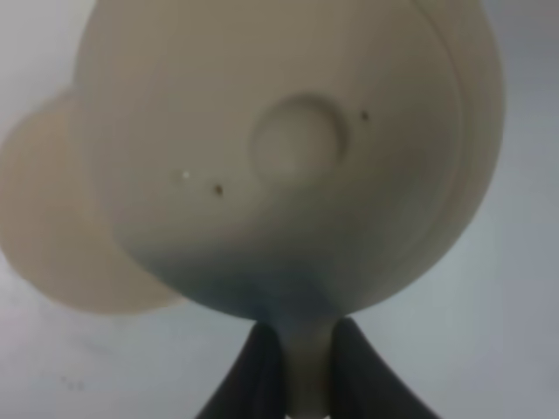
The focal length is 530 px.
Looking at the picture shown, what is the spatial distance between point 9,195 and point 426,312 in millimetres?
219

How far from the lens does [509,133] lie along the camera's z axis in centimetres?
27.6

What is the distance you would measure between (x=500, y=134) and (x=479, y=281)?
0.081 metres

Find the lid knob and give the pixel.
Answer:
[296, 145]

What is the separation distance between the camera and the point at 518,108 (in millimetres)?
274

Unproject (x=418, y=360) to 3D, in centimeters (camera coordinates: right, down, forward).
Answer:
(7.7, 8.5, 30.2)

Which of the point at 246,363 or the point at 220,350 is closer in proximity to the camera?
the point at 246,363

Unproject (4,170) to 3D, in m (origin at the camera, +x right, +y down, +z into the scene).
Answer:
(-0.123, -0.018, 0.239)

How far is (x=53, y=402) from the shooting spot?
274mm

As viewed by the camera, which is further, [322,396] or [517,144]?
[517,144]

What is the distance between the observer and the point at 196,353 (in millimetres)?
279

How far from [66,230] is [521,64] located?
23.5 cm

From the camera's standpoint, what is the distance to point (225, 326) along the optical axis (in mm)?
278

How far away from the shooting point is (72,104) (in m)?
0.240

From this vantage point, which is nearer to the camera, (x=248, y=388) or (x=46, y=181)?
(x=248, y=388)

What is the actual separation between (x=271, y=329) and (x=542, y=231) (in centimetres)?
23.5

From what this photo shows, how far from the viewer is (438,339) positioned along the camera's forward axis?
0.301m

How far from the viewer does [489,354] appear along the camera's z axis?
1.012 ft
